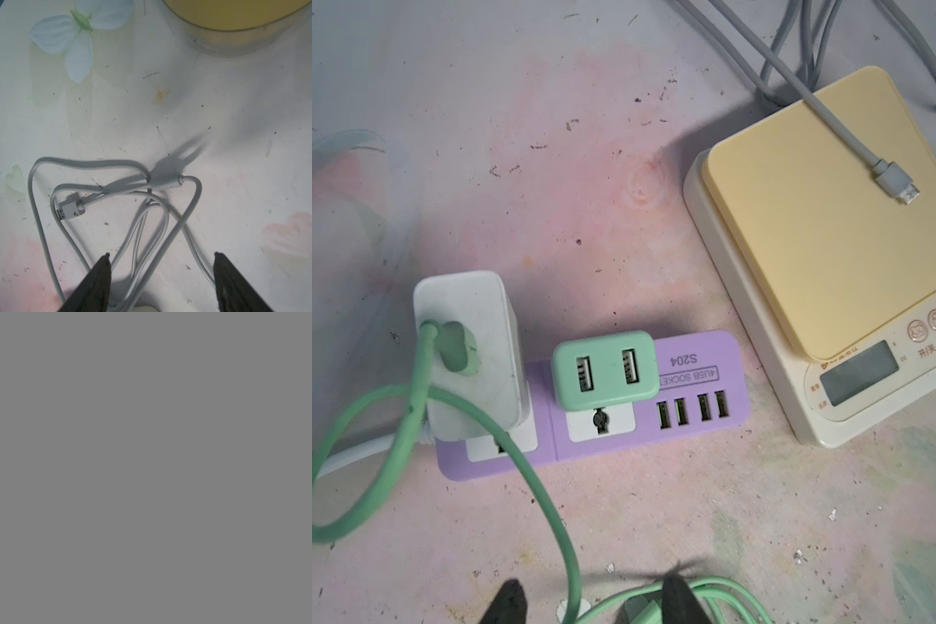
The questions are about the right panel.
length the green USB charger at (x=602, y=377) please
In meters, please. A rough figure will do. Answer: Roughly 0.04 meters
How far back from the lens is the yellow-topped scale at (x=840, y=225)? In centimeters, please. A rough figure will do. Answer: Roughly 21 centimeters
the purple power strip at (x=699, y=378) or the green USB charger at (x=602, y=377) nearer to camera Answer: The green USB charger
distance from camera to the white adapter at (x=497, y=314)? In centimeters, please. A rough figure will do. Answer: Roughly 13 centimeters
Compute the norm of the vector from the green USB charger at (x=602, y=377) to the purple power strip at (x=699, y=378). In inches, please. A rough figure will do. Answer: Roughly 3 inches
